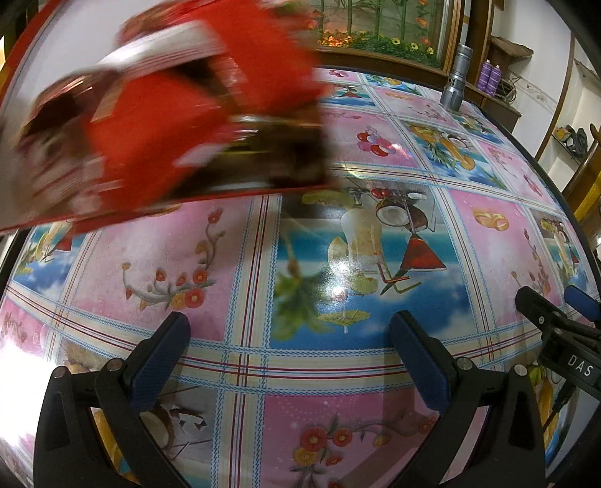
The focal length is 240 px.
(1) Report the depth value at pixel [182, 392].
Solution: 8.6cm.
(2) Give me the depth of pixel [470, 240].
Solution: 14.8cm.
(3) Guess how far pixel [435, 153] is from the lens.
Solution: 22.0cm.
